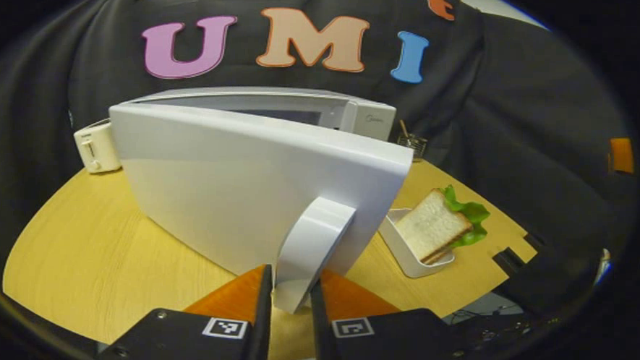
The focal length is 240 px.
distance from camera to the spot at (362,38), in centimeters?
64.7 cm

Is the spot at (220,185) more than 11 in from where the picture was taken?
No

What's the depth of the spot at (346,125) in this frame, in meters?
0.368 m

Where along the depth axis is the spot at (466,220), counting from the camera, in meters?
0.255 m

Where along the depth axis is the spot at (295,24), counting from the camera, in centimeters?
57.7 cm

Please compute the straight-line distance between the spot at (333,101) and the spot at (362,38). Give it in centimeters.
52.2 cm

